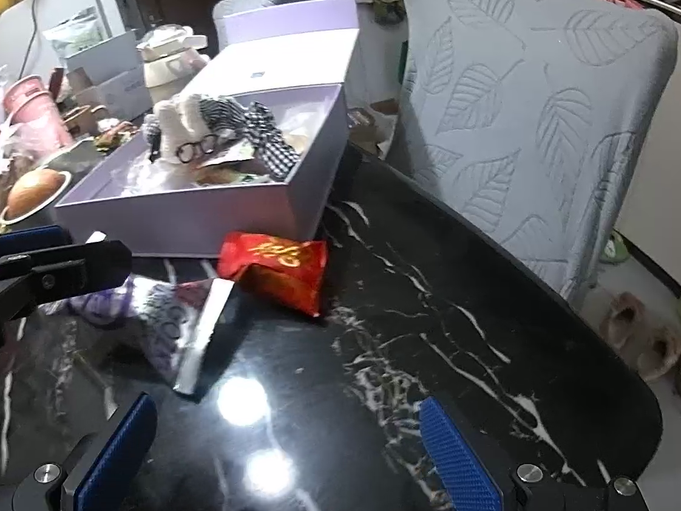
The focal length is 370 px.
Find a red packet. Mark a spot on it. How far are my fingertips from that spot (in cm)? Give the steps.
Where the fingertips would meet: pixel (291, 392), depth: about 12.9 cm
Red packet: pixel (277, 268), depth: about 20.7 cm
Ahead = object depth - fingertip depth = 20.7 - 12.9 = 7.8 cm
Right of the fingertips: about -0.7 cm
Down from the fingertips: about -4.8 cm
Straight-line distance = sqrt(ahead^2 + right^2 + down^2) = sqrt(7.8^2 + (-0.7)^2 + (-4.8)^2) = 9.2 cm
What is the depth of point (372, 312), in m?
0.21
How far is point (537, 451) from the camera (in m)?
0.13
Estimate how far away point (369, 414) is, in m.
0.17
